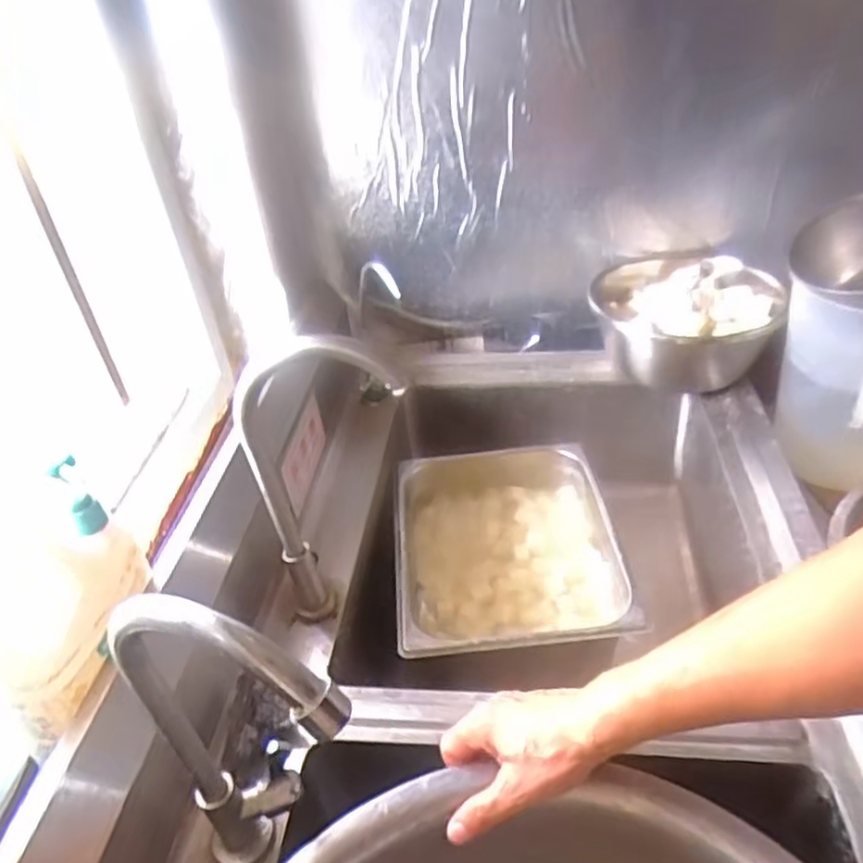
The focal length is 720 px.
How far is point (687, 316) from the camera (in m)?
0.960
